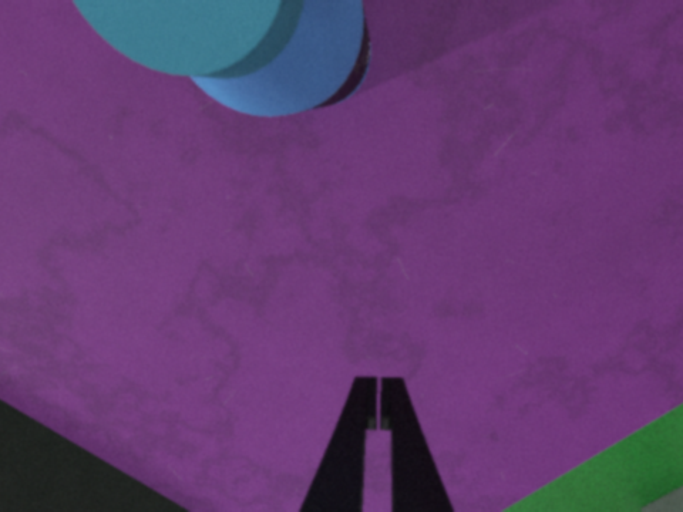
Q: Check the photo: how much farther is point (181,120) than the bottle @ (245,47)?
A: How much farther point (181,120) is than the bottle @ (245,47) from the camera: 13.4 cm.
Q: Need the closer of point (601,98) and point (161,317) to the camera.
A: Looking at point (601,98) and point (161,317), the camera sits closer to point (601,98).
Q: What is the distance between the camera and point (59,236)?
A: The camera sees point (59,236) at a depth of 21.8 cm.
Q: Please report the distance between the lens and point (447,427).
A: Relative to the camera, point (447,427) sits at a depth of 24.4 cm.
Q: What is the Euclidean distance between point (238,276) and the bottle @ (245,47)?
A: In the real scene, point (238,276) and the bottle @ (245,47) are separated by 17.2 cm, point to point.
Q: What's the z-distance of point (238,276) from the camera?
A: In camera coordinates, point (238,276) has a depth of 21.7 cm.
Q: Check whether the distance from the camera to point (417,196) is below 40 cm.
A: Yes
Q: I'm wondering how far point (601,98) is from point (181,120).
A: The distance of point (181,120) from point (601,98) is about 19.0 cm.
